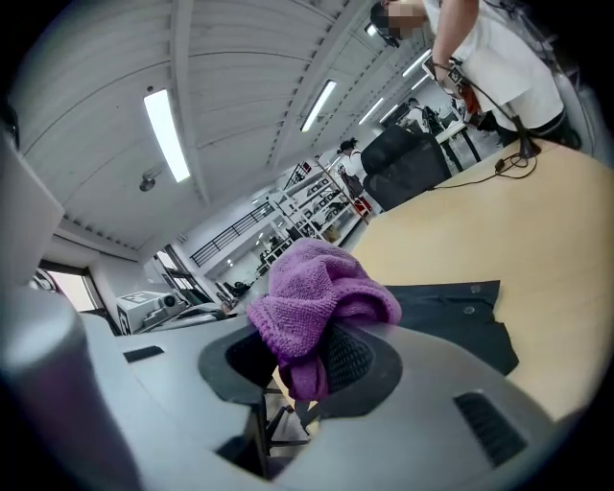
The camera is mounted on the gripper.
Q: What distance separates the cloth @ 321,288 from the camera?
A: Approximately 9 centimeters.
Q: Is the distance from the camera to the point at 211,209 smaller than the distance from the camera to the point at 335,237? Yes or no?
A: Yes.
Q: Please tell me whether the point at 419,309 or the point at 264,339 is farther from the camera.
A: The point at 419,309.
